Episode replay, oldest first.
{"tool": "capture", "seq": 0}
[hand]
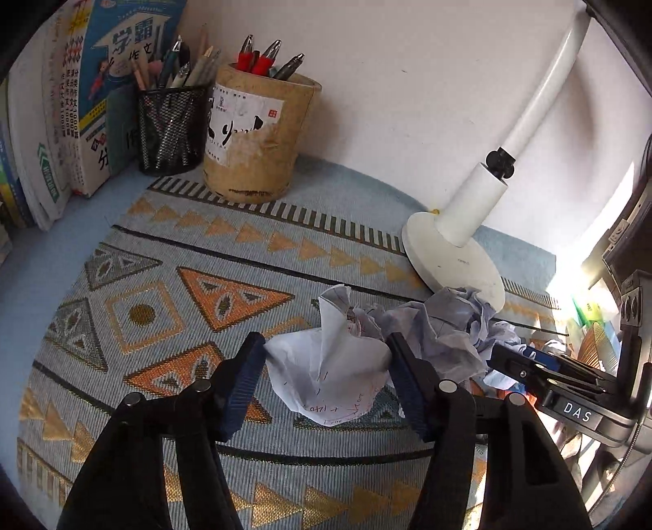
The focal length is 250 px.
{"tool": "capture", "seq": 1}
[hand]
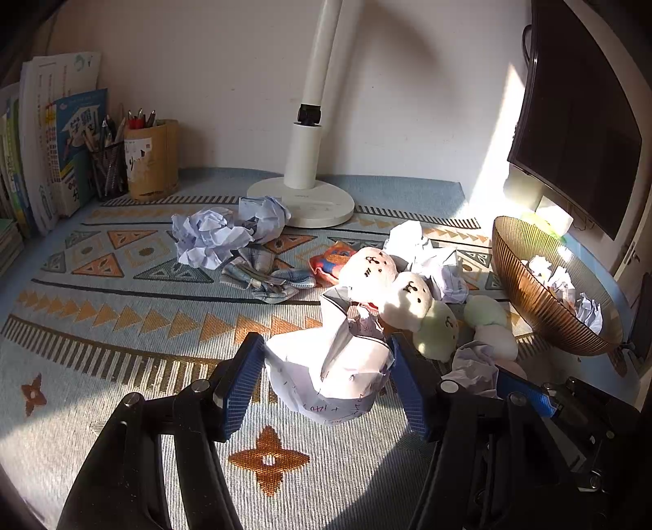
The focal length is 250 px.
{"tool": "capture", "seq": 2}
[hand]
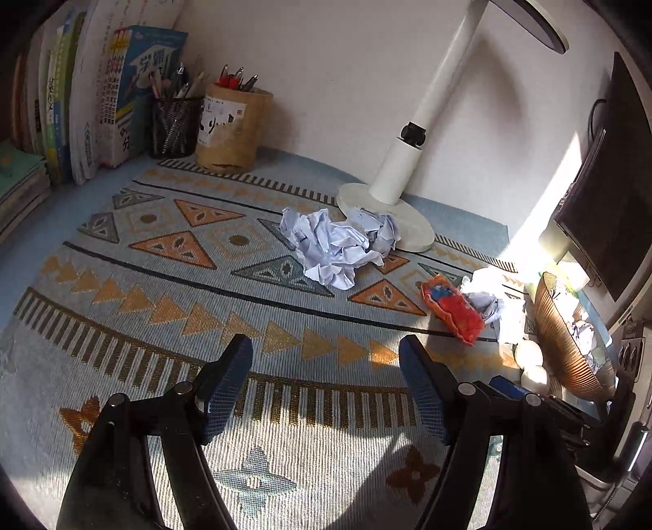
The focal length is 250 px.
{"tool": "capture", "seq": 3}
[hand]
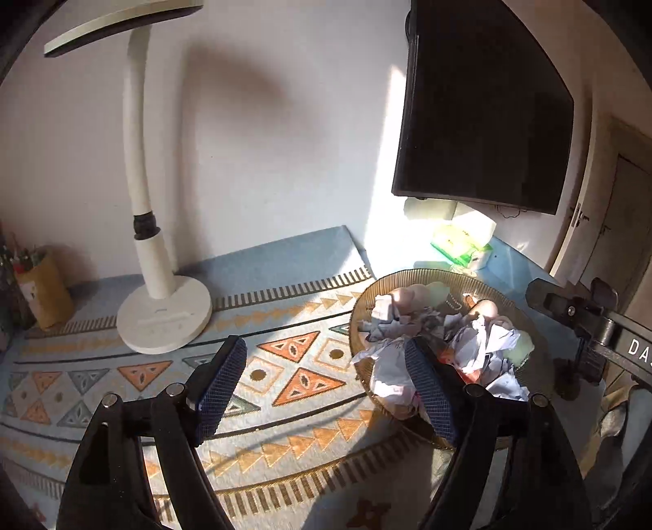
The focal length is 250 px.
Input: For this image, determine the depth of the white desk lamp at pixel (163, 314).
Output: Approximately 30cm
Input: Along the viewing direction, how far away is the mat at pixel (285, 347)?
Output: Approximately 30cm
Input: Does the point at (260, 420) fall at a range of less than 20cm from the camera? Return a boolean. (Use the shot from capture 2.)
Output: True
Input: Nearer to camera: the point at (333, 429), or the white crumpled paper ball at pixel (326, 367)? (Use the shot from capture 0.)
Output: The white crumpled paper ball at pixel (326, 367)
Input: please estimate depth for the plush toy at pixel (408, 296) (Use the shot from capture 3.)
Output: Approximately 29cm
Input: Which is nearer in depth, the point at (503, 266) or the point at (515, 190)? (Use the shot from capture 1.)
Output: The point at (503, 266)
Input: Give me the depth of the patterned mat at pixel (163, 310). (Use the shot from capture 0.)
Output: Approximately 13cm
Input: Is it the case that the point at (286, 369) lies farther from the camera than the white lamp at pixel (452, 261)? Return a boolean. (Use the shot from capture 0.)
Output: False
